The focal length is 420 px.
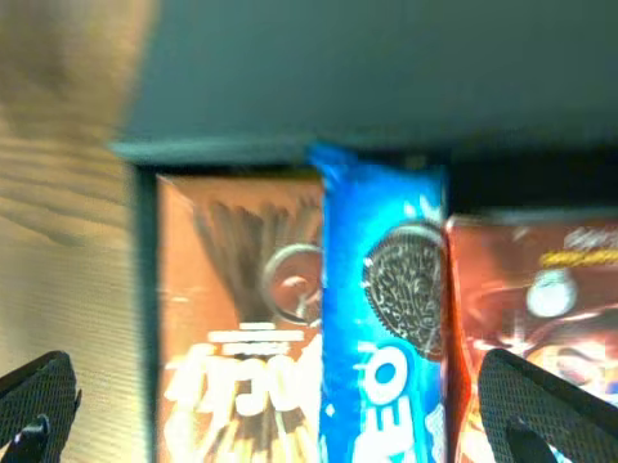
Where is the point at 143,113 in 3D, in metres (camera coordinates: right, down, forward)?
(-0.066, -0.047, 0.160)

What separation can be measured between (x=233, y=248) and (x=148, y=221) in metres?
0.037

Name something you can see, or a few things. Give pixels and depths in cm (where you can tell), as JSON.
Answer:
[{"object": "brown packet", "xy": [238, 336], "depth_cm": 16.7}, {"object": "Oreo packet", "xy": [385, 323]}]

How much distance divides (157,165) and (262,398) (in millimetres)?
102

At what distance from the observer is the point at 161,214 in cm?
16.7

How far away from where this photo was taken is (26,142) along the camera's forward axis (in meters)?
0.266

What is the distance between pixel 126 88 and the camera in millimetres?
243

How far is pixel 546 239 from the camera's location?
130 millimetres

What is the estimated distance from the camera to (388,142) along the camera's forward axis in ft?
0.447

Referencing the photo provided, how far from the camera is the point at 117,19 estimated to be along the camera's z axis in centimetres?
23.9

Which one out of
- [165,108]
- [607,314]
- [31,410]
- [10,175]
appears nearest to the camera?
[31,410]

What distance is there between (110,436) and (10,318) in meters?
0.114

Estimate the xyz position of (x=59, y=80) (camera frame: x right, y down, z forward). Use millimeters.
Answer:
(-160, -98, 254)

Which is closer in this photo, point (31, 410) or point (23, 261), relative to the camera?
point (31, 410)

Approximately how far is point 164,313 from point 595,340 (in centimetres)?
14.8

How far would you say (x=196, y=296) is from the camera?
0.167 meters

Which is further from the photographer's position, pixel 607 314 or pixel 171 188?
pixel 171 188

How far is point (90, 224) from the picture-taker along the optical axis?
26.1 centimetres
